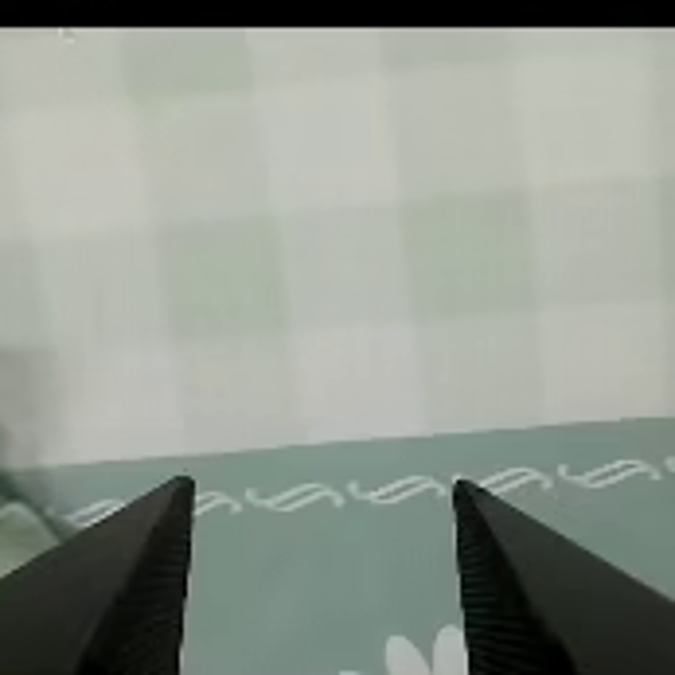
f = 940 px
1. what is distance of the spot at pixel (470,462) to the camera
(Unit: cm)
31.9 cm
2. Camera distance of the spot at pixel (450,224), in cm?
30.4 cm
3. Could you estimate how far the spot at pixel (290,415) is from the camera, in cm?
32.0 cm
